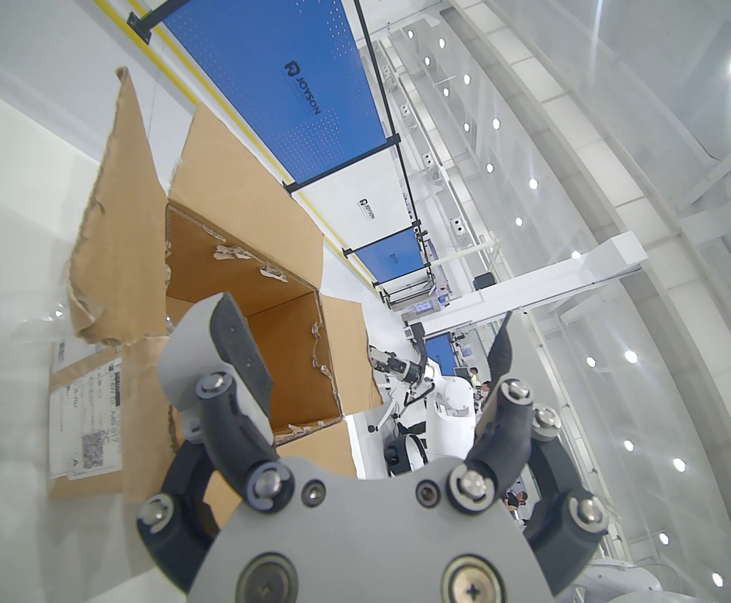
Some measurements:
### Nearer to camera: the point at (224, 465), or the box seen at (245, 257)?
The point at (224, 465) is nearer the lens.

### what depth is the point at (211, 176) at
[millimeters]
It's roughly 288 mm from the lens.

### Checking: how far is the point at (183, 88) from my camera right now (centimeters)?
The camera is 149.9 cm from the point at (183, 88).

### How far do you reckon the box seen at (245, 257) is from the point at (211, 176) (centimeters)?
It comes to 10.2 cm.

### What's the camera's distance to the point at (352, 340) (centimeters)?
Roughly 56.9 cm from the viewpoint.

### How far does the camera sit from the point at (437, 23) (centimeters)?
I'd estimate 635.5 cm.

